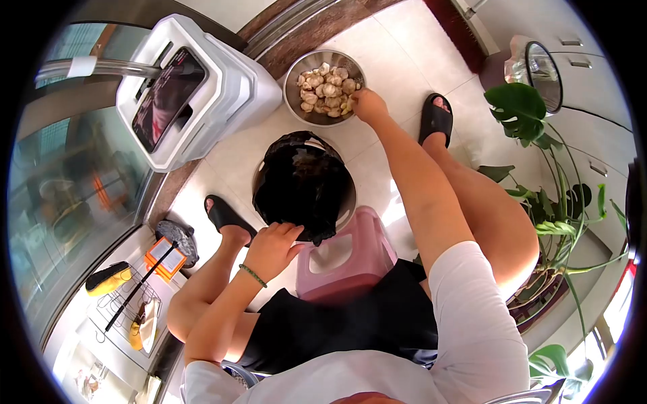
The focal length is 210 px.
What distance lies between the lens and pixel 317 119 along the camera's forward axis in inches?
24.48

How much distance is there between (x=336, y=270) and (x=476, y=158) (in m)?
0.680

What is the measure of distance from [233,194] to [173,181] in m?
0.312

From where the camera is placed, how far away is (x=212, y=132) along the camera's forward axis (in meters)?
0.239

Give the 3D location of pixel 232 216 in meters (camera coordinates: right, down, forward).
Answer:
(-0.377, 0.026, 0.775)

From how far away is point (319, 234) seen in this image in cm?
46.7

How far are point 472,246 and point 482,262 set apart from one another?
0.023 m

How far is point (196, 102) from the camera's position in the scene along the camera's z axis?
0.690ft

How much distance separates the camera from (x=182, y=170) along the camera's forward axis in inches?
27.19

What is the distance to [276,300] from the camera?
521 mm

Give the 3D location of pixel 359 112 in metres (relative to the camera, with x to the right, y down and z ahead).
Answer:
(0.081, -0.234, 0.453)

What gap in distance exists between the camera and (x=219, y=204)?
2.408 feet

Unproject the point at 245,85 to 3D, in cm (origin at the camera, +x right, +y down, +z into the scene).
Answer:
(-13.1, -20.4, 27.5)

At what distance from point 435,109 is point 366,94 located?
266mm

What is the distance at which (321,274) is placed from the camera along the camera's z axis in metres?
0.593

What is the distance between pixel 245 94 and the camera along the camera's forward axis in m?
0.286

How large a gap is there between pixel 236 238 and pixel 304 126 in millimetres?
464
